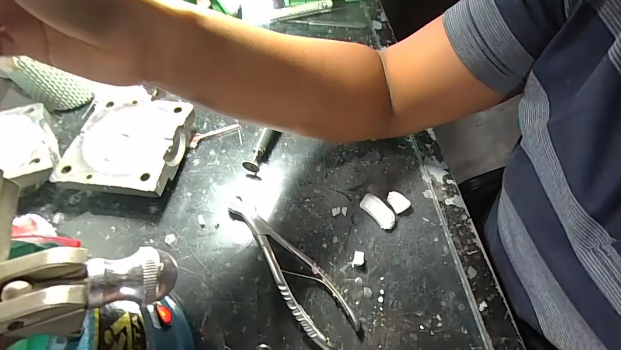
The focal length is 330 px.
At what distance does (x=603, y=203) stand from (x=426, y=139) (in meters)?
0.227

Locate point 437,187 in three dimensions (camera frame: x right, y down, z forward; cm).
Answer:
(15.3, 1.5, 39.0)

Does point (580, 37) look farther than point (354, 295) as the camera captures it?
No

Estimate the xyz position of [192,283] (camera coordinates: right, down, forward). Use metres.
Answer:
(-0.119, 0.109, 0.334)

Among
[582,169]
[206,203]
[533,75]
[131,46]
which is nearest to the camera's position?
[131,46]

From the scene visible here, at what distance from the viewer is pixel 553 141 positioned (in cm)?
23.6

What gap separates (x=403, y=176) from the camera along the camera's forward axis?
0.397 m

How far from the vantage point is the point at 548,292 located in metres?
0.303

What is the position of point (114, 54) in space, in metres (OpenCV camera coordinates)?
(-0.115, -0.071, 0.196)

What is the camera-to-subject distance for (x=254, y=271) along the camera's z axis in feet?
1.107

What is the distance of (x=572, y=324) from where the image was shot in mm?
281

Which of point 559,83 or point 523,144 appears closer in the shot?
point 559,83

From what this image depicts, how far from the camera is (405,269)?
13.16 inches

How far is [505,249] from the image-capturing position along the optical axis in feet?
1.166

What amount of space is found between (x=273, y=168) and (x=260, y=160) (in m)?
0.020

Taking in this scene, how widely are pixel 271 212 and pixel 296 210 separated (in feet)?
0.095

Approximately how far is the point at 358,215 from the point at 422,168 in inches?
4.18

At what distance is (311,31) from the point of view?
57.1 cm

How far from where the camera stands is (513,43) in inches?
9.95

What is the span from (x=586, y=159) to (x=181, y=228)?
366mm

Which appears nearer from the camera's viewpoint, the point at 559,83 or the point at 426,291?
the point at 559,83

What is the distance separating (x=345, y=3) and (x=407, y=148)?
337mm

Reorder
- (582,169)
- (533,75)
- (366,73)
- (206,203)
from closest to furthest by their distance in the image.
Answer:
(582,169) → (533,75) → (366,73) → (206,203)
